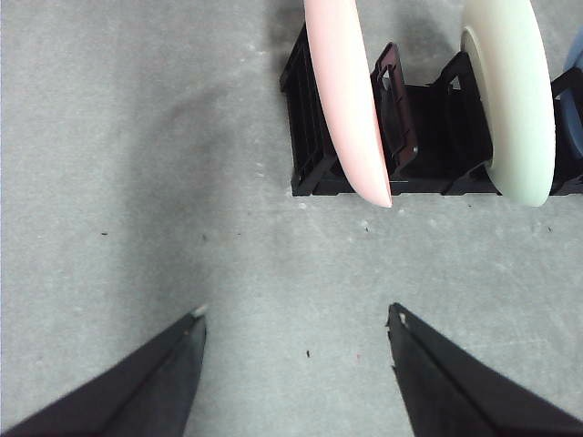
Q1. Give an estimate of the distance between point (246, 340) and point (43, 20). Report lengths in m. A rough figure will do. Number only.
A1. 0.32

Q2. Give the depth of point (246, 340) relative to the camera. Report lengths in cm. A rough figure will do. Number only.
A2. 32

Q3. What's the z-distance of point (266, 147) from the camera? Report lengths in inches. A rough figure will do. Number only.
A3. 15

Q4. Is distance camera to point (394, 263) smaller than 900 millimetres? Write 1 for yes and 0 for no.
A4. 1

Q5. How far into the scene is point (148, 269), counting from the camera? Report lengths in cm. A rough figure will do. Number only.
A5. 31

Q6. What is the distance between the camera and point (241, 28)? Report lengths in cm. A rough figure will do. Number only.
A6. 40

